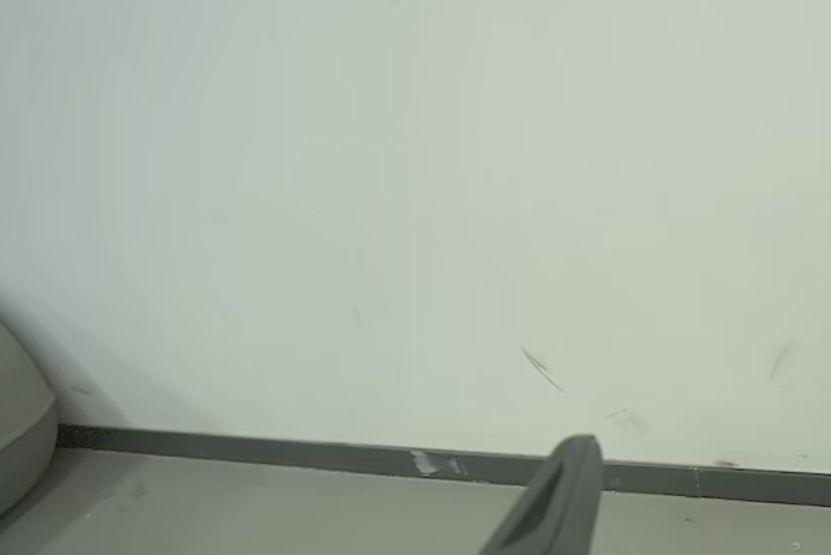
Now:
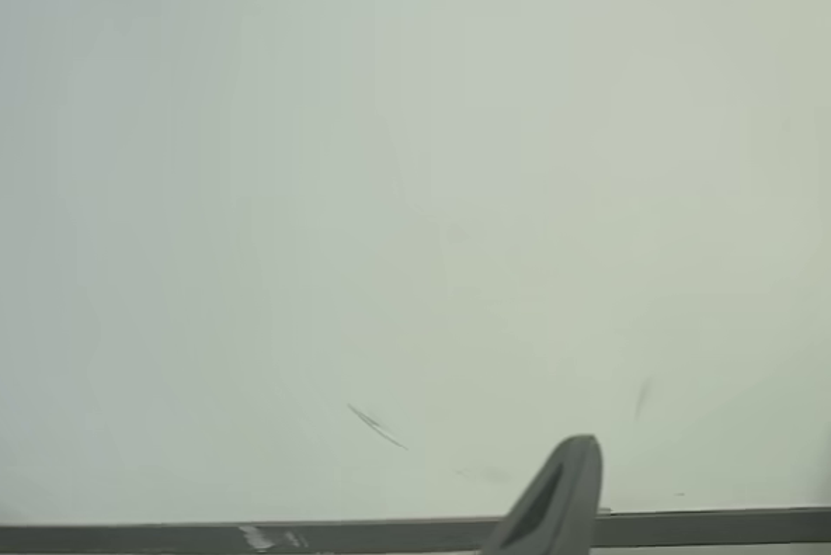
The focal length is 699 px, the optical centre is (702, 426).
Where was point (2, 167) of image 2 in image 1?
[263, 122]
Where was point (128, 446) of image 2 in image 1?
[326, 372]
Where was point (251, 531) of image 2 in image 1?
[420, 456]
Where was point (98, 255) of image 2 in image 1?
[332, 202]
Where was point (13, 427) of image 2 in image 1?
[231, 348]
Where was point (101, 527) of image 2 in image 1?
[289, 443]
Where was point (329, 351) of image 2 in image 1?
[513, 299]
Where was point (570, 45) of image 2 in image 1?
[768, 37]
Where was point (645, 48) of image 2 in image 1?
out of view
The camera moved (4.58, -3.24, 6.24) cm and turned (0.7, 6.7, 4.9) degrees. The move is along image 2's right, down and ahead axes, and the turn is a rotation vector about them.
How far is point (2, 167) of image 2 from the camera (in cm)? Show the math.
Match in image 1: (263, 122)
Lens distortion: too large to triangulate
Depth ≈ 49.8 cm
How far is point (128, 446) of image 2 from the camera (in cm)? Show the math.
Match in image 1: (326, 372)
Lens distortion: too large to triangulate
Depth ≈ 68.0 cm
